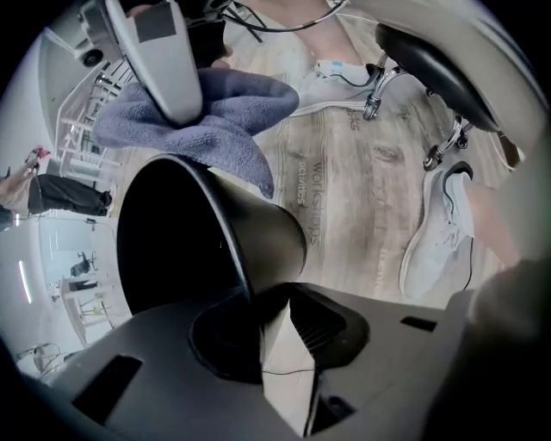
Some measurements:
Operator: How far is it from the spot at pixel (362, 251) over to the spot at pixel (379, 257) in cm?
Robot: 4.4 centimeters
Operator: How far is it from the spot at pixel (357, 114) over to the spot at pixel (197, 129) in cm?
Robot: 40.3 centimeters
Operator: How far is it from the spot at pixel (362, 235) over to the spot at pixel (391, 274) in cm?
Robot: 11.8 centimeters
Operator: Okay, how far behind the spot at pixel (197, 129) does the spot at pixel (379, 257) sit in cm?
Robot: 18.6 centimeters
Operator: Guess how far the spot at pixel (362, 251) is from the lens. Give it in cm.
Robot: 25.0 centimeters
